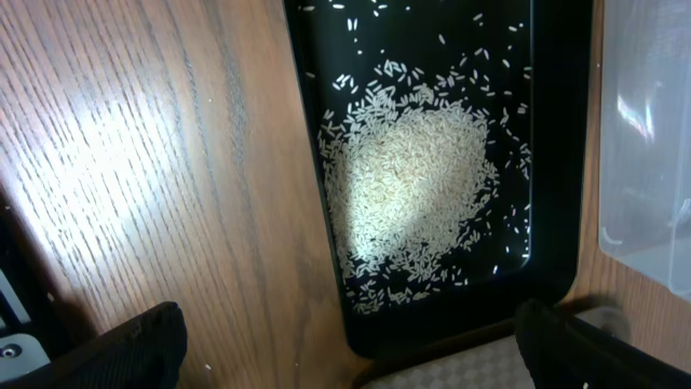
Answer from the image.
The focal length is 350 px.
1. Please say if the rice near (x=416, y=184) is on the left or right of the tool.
Right.
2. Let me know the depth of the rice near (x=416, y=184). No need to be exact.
Roughly 261 millimetres.
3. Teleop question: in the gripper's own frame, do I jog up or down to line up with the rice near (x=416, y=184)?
Down.
